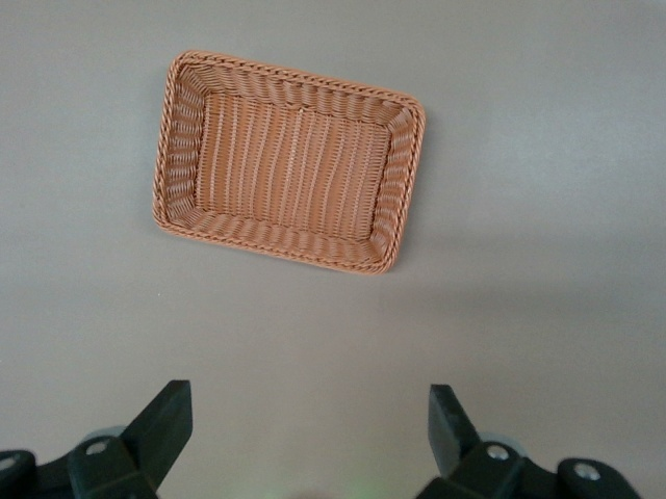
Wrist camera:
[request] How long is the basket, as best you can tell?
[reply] 0.346m
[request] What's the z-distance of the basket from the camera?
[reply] 0.595m
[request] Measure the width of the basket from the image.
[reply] 0.245m
